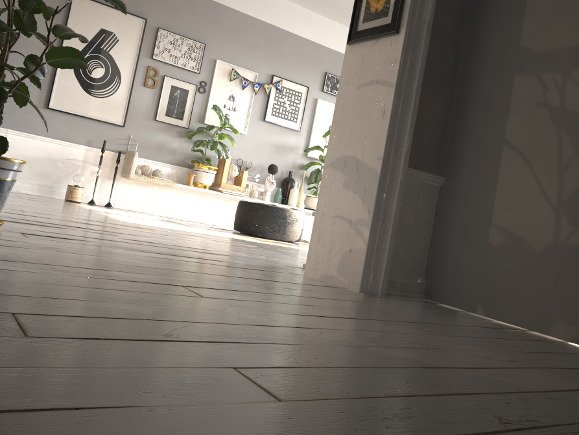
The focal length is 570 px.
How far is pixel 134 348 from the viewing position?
1.03 m

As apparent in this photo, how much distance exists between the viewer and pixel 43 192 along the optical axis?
5915mm

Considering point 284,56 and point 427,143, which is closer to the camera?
point 427,143

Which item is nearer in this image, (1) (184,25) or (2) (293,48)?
(1) (184,25)

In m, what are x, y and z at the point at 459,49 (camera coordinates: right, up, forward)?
(0.85, 0.83, 2.79)

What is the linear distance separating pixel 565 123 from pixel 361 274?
1.05m

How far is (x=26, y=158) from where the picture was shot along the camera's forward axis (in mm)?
5798

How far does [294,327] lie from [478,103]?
5.57ft

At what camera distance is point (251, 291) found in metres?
1.96

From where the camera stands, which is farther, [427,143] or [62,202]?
[62,202]

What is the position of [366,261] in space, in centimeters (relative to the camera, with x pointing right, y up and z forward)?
(34, -19, 253)

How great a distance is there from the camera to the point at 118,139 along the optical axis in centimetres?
628

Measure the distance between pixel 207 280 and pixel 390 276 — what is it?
3.25ft

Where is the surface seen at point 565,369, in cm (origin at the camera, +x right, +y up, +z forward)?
(76, -42, 161)

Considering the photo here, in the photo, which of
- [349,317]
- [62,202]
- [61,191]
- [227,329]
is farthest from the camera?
[61,191]

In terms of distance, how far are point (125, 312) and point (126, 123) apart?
5372 mm

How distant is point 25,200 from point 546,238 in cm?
390

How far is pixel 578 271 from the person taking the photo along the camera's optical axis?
219 centimetres

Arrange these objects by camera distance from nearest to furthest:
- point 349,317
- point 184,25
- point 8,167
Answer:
point 349,317 < point 8,167 < point 184,25

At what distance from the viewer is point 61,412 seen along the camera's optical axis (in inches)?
27.6

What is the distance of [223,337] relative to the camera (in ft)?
4.02

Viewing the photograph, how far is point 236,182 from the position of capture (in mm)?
7008

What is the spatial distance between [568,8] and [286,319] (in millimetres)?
1837
